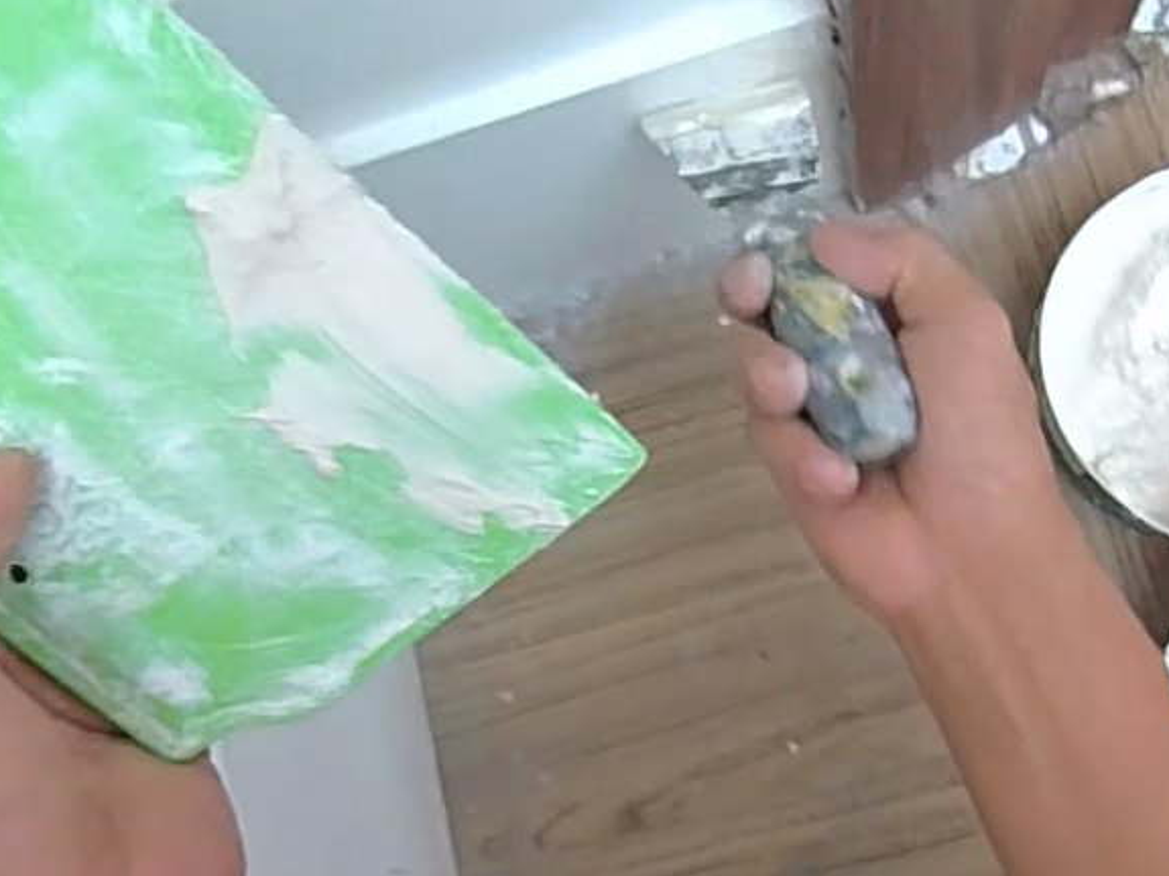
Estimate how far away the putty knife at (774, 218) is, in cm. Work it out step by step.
Edge pixels: (716, 96), (913, 446)
True size across the view ~ 13.1 cm
Size in pixels = sqrt((913 - 716)**2 + (446 - 96)**2) = 402 px
Focal length ~ 1180 px
Depth = focal length * true size / size in pixels = 1180 * 13.1 / 402 = 38.5 cm
